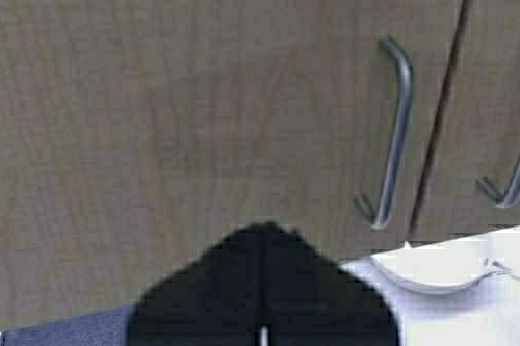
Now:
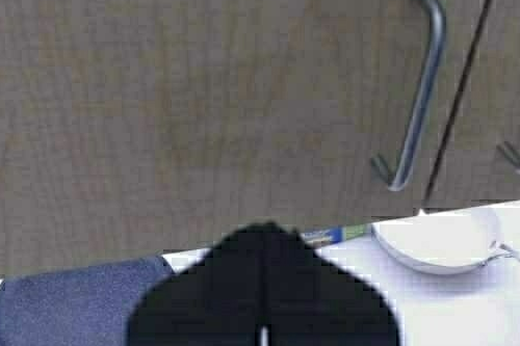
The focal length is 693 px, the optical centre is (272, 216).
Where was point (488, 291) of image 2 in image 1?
[484, 308]
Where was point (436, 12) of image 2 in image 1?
[403, 64]
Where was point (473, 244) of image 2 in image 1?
[465, 262]
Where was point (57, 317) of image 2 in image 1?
out of view
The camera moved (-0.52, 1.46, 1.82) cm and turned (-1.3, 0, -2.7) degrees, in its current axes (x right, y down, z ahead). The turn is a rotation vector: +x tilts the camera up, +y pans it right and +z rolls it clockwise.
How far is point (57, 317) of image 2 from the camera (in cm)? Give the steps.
Same point in image 1: out of view, so can't triangulate
Depth ≈ 71.9 cm
